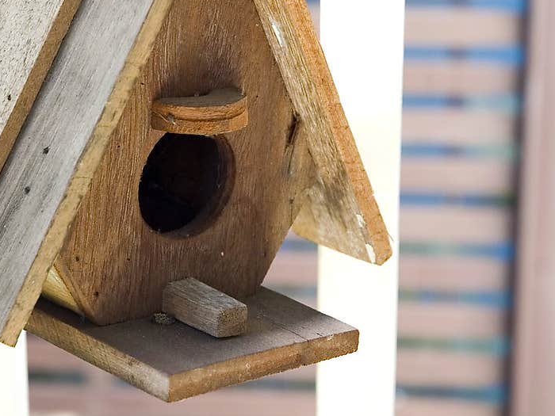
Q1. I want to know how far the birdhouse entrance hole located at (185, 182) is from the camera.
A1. 92.4 cm

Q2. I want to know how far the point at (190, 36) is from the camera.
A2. 82.3 cm

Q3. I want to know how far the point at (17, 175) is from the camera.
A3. 81.2 cm

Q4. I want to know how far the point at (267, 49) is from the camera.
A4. 85.0 cm

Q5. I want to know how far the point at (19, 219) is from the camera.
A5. 80.2 cm

